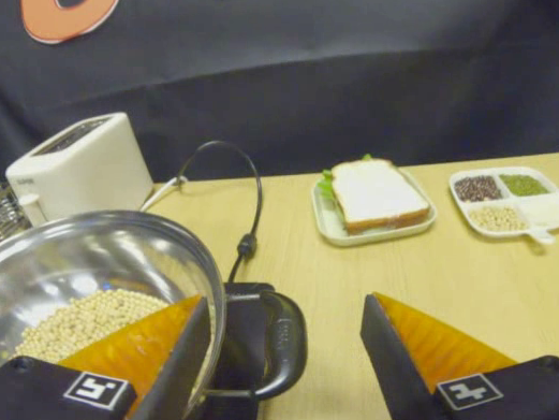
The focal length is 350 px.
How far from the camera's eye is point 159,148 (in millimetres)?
657

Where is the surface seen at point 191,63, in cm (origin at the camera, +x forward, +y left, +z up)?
(56.8, 16.4, 30.0)

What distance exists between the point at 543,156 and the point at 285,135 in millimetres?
501

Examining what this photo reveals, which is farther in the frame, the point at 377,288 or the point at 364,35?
the point at 364,35

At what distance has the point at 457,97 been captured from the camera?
0.569 m

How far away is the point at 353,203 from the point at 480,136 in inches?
16.11

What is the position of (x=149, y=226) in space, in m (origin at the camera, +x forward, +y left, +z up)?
(0.267, 0.105, -0.017)

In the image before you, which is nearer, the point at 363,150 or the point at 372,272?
the point at 372,272

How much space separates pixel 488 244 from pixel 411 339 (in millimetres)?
316

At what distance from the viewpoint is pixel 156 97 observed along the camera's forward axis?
59.8cm

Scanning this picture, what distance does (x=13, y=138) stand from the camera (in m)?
0.600

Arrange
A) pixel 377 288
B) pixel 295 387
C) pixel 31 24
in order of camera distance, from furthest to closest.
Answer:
pixel 31 24 > pixel 377 288 > pixel 295 387

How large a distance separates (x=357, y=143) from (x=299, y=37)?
0.254 m

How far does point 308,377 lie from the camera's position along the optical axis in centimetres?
25.9

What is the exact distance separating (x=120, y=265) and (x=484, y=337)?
1.077 ft

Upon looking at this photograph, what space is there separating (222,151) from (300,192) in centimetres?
23.1

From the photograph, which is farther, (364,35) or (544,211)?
(364,35)

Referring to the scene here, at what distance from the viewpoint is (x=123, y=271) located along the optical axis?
0.905ft

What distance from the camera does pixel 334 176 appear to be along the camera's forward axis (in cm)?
47.0

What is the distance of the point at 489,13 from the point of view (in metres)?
0.458

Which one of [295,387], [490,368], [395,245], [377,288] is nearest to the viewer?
[490,368]

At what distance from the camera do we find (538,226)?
1.104 ft

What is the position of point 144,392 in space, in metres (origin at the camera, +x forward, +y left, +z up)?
(0.081, 0.038, -0.061)
